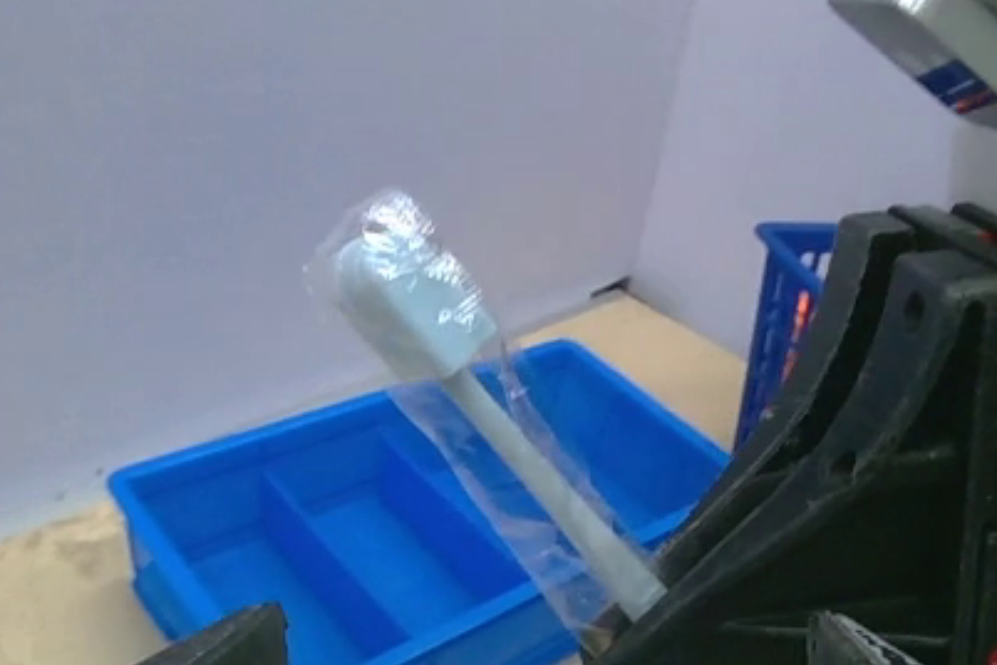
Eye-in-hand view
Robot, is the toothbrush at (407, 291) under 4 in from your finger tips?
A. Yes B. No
A.
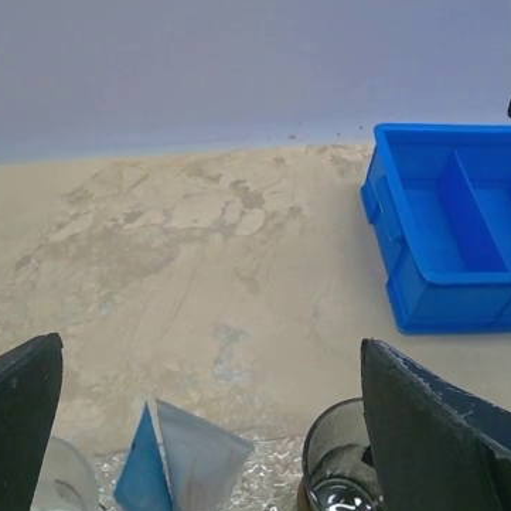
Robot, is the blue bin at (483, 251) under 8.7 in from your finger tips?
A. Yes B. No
B.
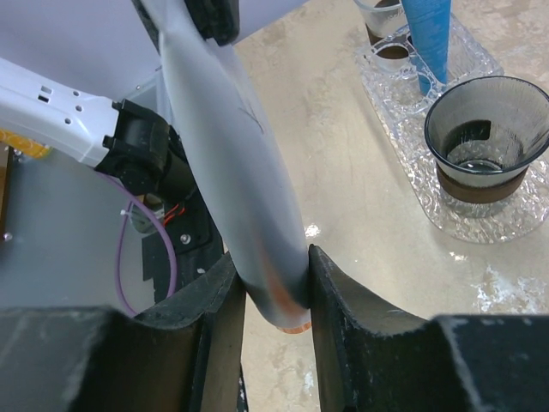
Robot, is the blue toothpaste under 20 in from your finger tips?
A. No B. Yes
B.
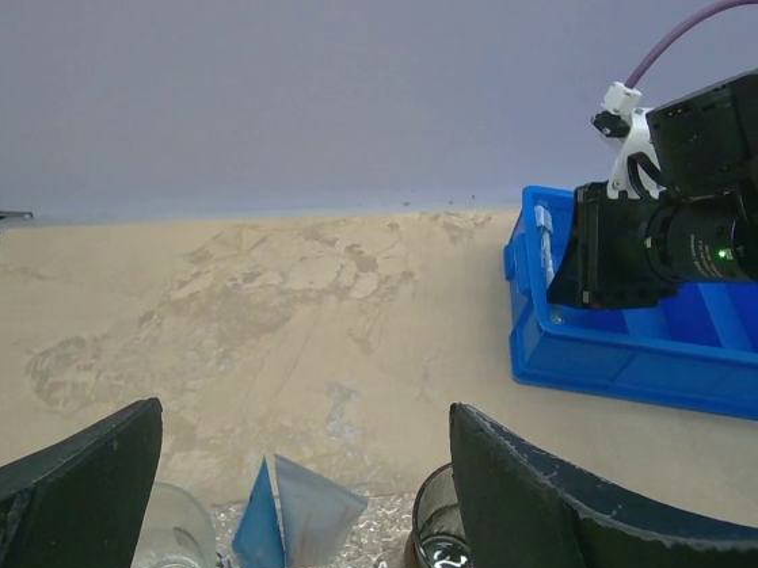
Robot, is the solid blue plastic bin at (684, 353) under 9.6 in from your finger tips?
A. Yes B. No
B.
